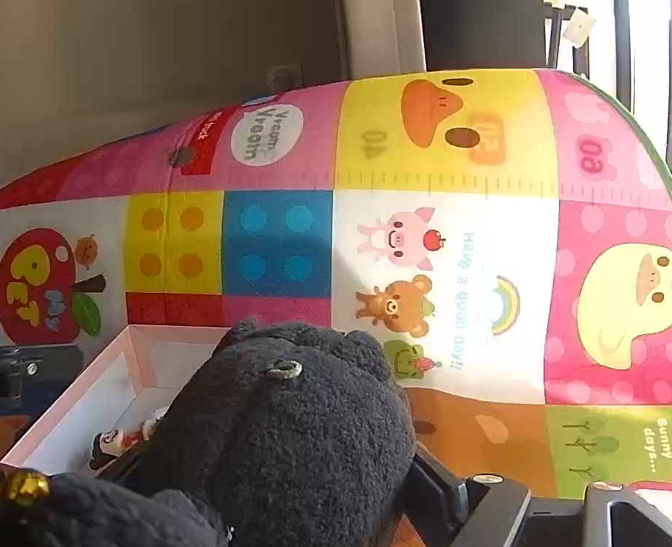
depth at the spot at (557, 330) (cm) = 47.2
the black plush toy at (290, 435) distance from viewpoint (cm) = 9.8
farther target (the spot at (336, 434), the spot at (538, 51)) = spot at (538, 51)
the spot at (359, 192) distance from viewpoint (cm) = 47.3
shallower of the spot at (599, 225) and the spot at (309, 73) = spot at (599, 225)
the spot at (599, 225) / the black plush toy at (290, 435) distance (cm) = 43.6
